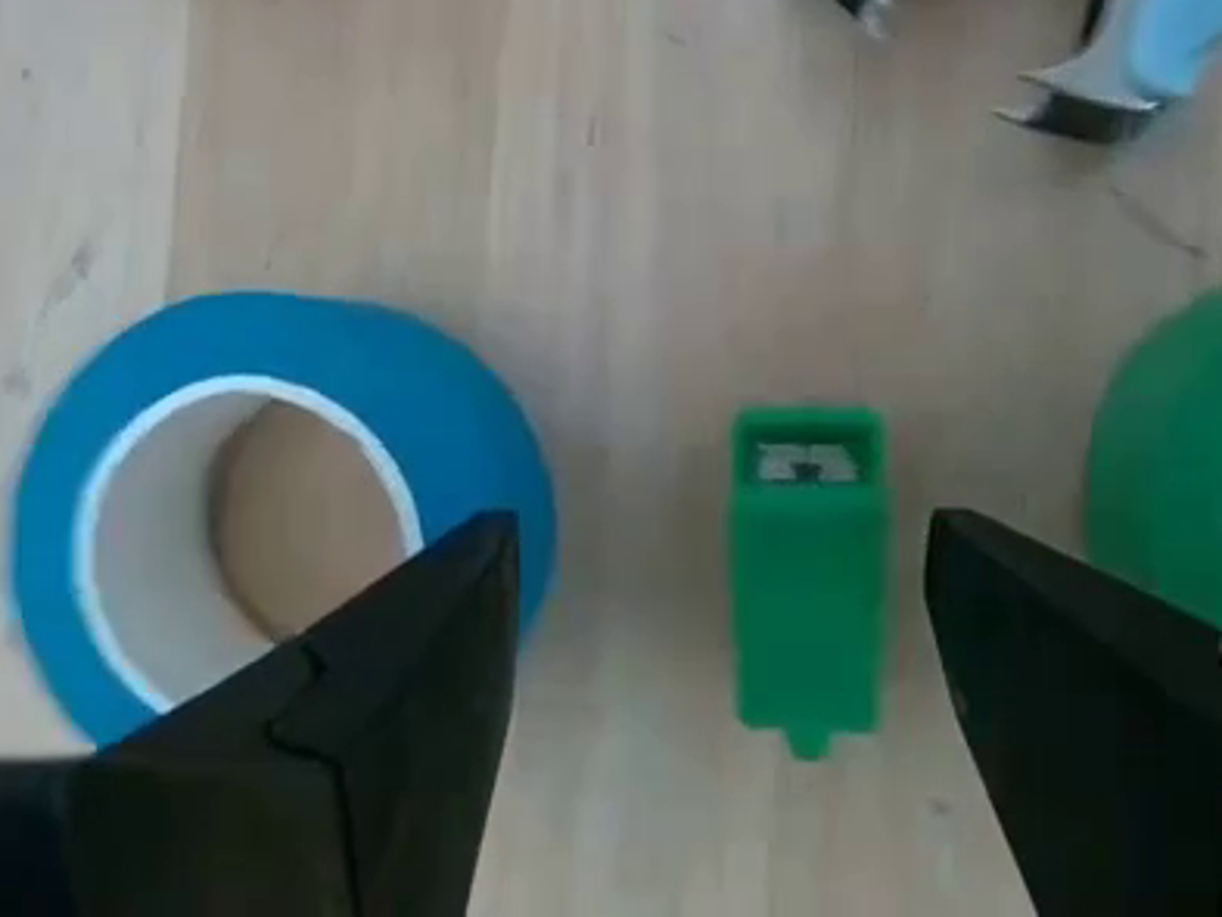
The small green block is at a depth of eleven centimetres.
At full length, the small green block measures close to four centimetres.
